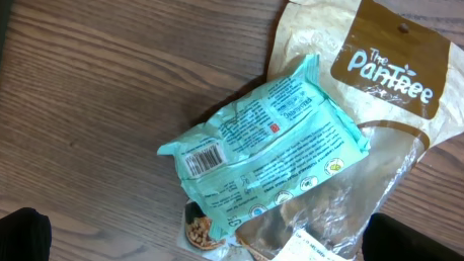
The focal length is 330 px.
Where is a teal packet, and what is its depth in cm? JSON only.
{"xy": [279, 141], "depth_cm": 21.4}
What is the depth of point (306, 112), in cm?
20.4
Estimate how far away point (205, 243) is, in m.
0.239
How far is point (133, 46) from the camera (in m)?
0.260
